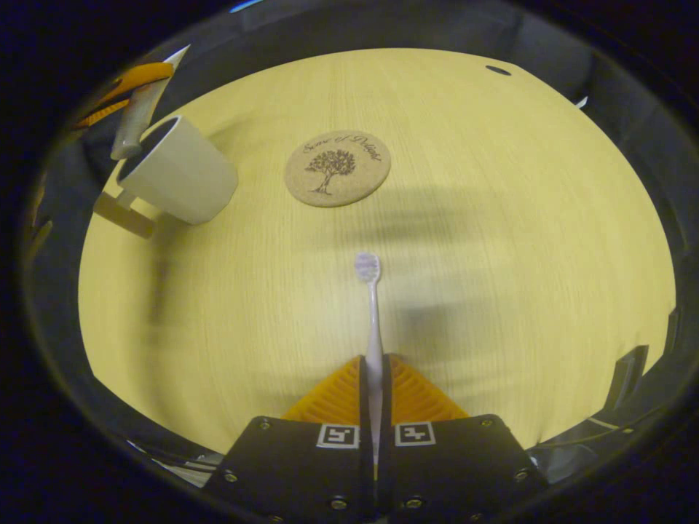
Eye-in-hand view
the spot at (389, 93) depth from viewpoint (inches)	8
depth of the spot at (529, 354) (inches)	5
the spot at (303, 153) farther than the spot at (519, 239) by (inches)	2
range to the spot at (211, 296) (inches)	7
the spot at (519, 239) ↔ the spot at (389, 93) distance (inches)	10
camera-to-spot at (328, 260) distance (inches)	6
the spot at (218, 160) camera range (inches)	6
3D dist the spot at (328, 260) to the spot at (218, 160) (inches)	6
